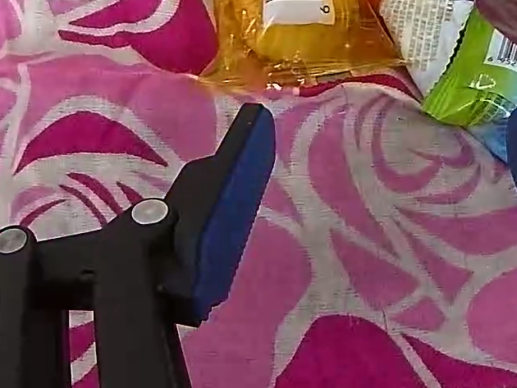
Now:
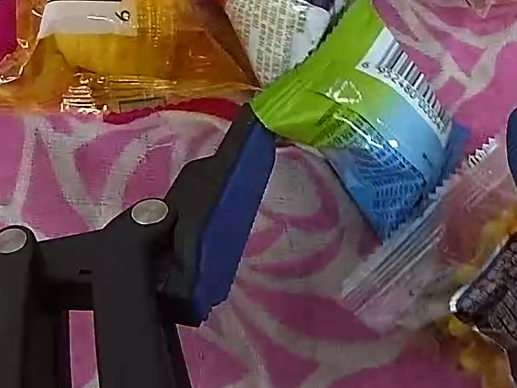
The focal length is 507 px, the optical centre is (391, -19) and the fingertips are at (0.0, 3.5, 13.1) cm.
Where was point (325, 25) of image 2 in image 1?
[467, 13]
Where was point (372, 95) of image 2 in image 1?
[502, 79]
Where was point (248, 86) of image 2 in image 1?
[403, 62]
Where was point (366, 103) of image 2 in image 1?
[500, 85]
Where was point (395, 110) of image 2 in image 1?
out of view
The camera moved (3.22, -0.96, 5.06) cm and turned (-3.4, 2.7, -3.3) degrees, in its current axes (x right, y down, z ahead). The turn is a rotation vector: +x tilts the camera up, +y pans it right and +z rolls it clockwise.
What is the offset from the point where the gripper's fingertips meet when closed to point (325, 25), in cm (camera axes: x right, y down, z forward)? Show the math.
Match in image 1: (467, 13)
Lens distortion: small
With the camera's turn undone = (467, 13) rotated by (3.4, -2.7, 3.3) degrees = (442, -14)
Disparity in x = 442 - 325 = 117 px
Pixels from centre = 442 - 391 = 51 px
Depth = (focal length * move right - pixels from centre * move ahead) / disparity = (507 * 3.22 - 51 * 5.06) / 117 = (1632.54 - 258.06) / 117 = 1374.48 / 117 = 11.7 cm
Right of the camera = (x - centre x) * depth / focal length = (325 - 391) * 11.7 / 507 = -1.5 cm
Down from the camera = (y - centre y) * depth / focal length = (25 - (-19)) * 11.7 / 507 = 1.0 cm
Offset = (right, down, depth) - fingertips = (-1.5, 1.0, 11.7) - (0.0, 3.5, 13.1) = (-1.5, -2.5, -1.4) cm
Would the fingertips close on that exact spot? no
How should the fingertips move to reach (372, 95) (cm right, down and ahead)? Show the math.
Match in image 1: (502, 79)
Lens distortion: small
With the camera's turn undone = (502, 79) rotated by (3.4, -2.7, 3.3) degrees = (471, 53)
Disparity in x = 471 - 372 = 99 px
Pixels from centre = 471 - 391 = 80 px
Depth = (focal length * move right - pixels from centre * move ahead) / disparity = (507 * 3.22 - 80 * 5.06) / 99 = (1632.54 - 404.8) / 99 = 1227.74 / 99 = 12.4 cm
Right of the camera = (x - centre x) * depth / focal length = (372 - 391) * 12.4 / 507 = -0.5 cm
Down from the camera = (y - centre y) * depth / focal length = (95 - (-19)) * 12.4 / 507 = 2.8 cm
Offset = (right, down, depth) - fingertips = (-0.5, 2.8, 12.4) - (0.0, 3.5, 13.1) = (-0.5, -0.7, -0.7) cm
Would the fingertips close on that exact spot? yes
